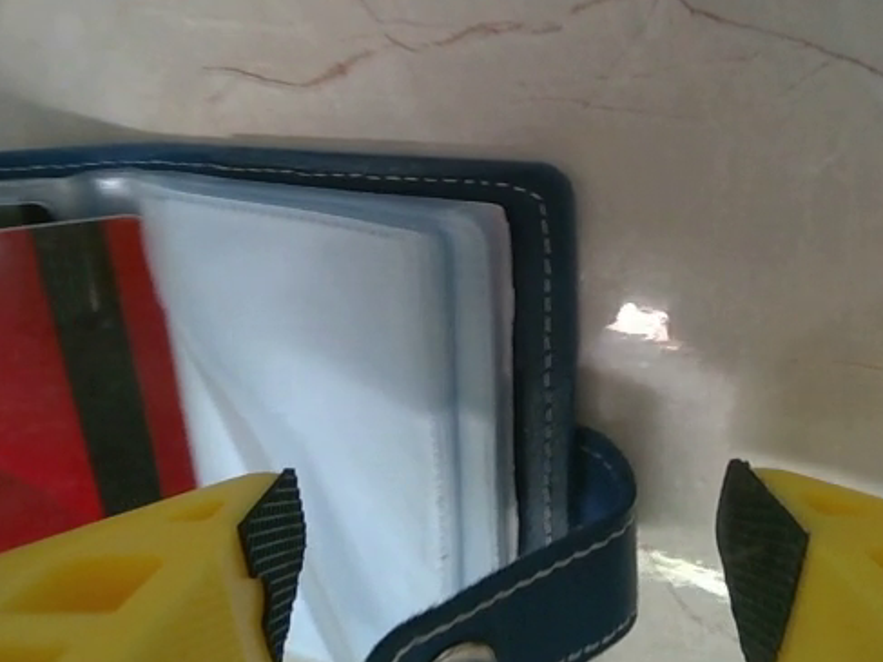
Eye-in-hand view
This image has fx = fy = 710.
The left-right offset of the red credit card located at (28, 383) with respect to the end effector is seventy-nine millimetres left.
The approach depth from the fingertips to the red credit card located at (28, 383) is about twenty-five millimetres.
